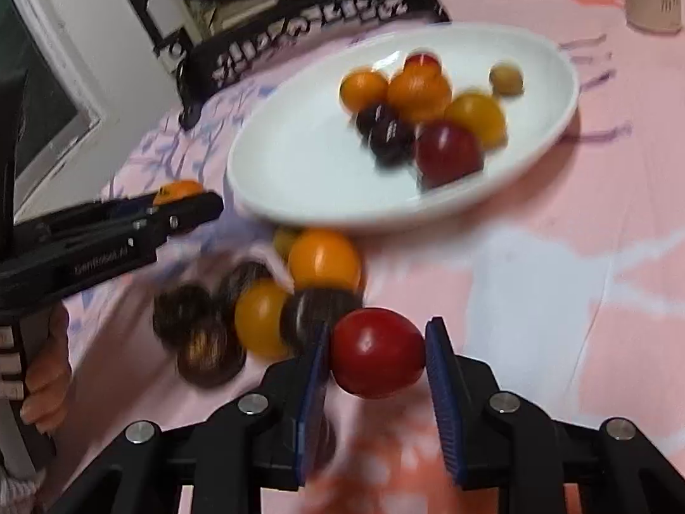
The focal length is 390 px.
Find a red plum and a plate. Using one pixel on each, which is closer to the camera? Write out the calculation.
Red plum: pixel (447, 153), depth ≈ 19.0 cm
Plate: pixel (296, 160), depth ≈ 29.0 cm
Comparison: 19.0 < 29.0
Closer to the camera: red plum
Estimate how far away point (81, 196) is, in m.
1.04
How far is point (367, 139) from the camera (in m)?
0.26
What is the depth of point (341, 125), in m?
0.31
